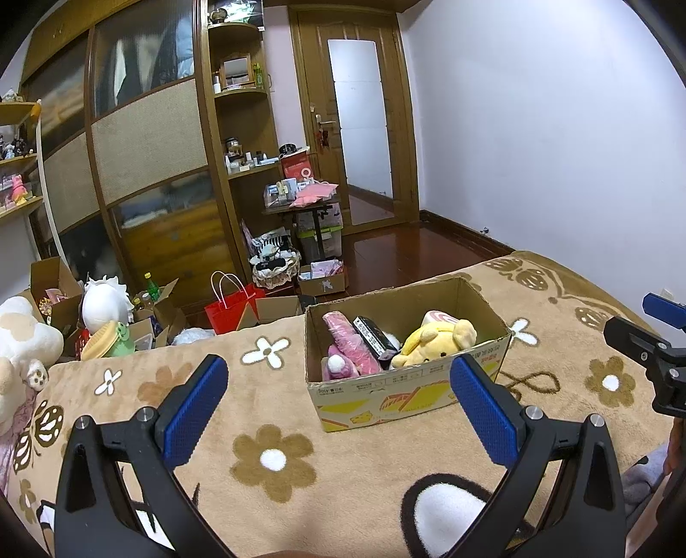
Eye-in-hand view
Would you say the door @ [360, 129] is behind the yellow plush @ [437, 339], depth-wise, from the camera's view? yes
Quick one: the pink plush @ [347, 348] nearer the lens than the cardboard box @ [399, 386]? no
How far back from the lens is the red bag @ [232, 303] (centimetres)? 95.6
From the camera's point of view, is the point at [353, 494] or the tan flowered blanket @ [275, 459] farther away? tan flowered blanket @ [275, 459]
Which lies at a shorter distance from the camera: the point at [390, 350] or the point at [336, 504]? point at [336, 504]
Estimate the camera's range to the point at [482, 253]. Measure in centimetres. 164.4
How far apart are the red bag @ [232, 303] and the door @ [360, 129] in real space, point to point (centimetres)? 165.3
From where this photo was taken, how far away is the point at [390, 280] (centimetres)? 150.7
